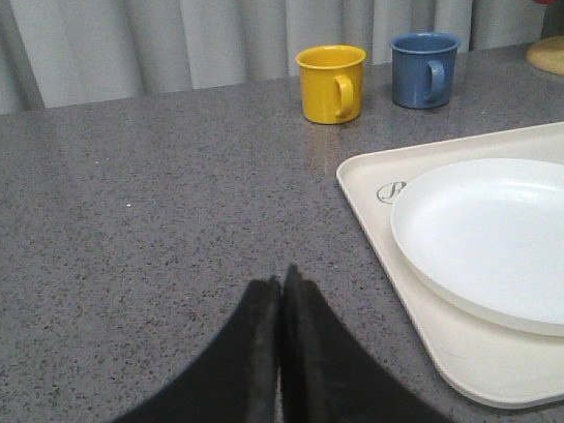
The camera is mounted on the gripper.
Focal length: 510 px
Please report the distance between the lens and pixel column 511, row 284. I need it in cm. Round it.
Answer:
~33 cm
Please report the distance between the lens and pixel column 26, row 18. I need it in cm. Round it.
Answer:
~61 cm
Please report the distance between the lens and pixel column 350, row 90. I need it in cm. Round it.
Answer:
~53 cm
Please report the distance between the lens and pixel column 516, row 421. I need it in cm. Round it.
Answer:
~26 cm
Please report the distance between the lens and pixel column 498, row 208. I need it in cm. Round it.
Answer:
~40 cm
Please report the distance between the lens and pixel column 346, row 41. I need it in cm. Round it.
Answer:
~72 cm
